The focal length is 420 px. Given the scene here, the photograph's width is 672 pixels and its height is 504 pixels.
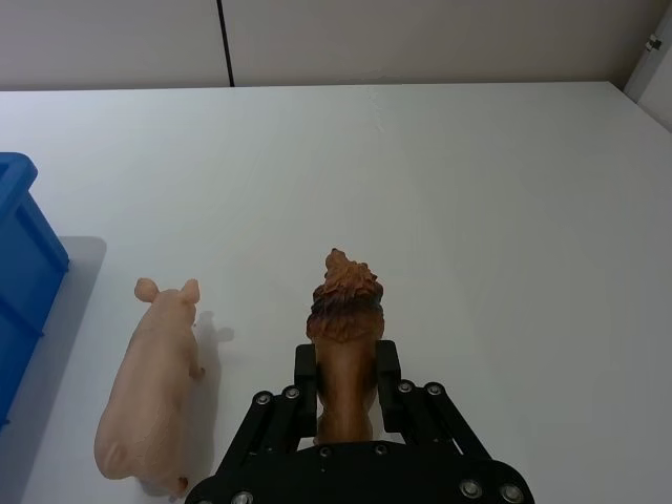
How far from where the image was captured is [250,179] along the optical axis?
32.7 cm

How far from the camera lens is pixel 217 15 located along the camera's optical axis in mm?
388

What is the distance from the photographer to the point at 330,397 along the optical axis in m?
0.16

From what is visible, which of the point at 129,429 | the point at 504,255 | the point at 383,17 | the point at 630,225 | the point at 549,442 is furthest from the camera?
the point at 383,17

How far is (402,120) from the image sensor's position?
15.38 inches

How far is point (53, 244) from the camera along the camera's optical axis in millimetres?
241

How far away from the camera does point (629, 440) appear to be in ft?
0.64

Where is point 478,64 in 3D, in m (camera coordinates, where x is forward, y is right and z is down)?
(0.442, 0.155, -0.202)

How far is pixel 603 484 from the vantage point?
0.595ft

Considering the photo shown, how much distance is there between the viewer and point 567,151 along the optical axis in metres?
0.36

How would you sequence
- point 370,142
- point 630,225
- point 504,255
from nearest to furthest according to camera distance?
point 504,255, point 630,225, point 370,142

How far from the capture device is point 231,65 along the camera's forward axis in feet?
1.39

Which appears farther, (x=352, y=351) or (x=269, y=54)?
(x=269, y=54)

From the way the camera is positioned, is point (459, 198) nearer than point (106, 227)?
No

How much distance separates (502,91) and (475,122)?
76mm

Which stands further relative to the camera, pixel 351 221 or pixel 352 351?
pixel 351 221

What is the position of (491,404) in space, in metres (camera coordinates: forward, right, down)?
(0.206, 0.079, 0.076)

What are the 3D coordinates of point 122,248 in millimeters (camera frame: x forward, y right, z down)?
(274, -141, -3)

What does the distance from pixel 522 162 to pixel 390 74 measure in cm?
18.0

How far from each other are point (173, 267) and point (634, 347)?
0.28 meters

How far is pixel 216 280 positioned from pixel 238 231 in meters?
0.04

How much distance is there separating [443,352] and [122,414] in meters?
0.16

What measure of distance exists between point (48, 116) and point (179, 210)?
7.92 inches
